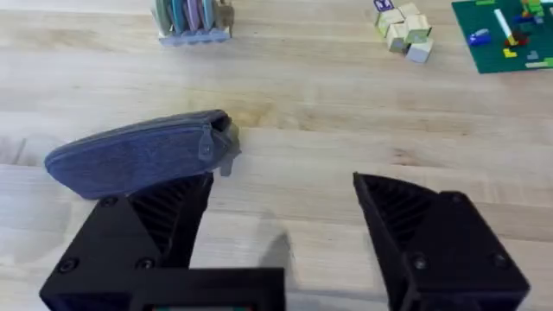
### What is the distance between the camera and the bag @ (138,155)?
Approx. 40.0 cm

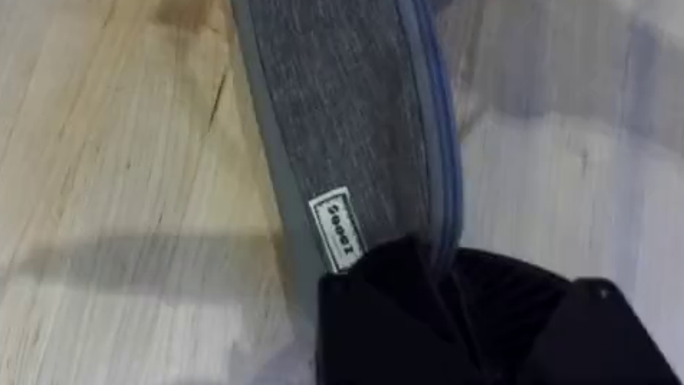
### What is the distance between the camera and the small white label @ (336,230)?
Approx. 20.9 cm

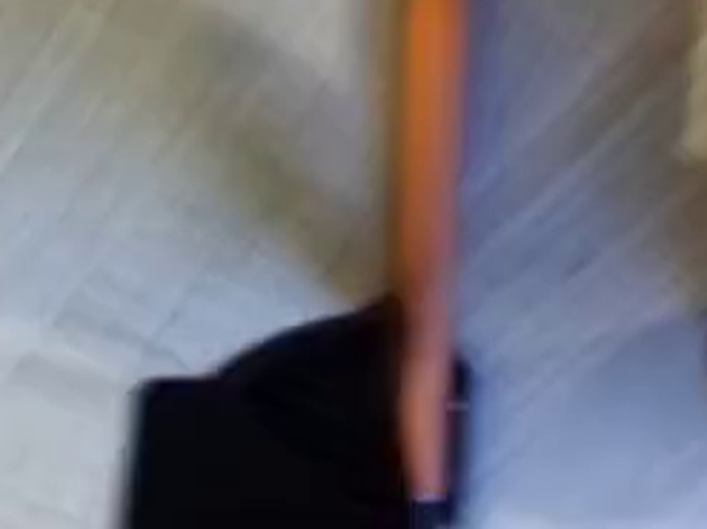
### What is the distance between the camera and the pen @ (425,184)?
Approx. 18.7 cm

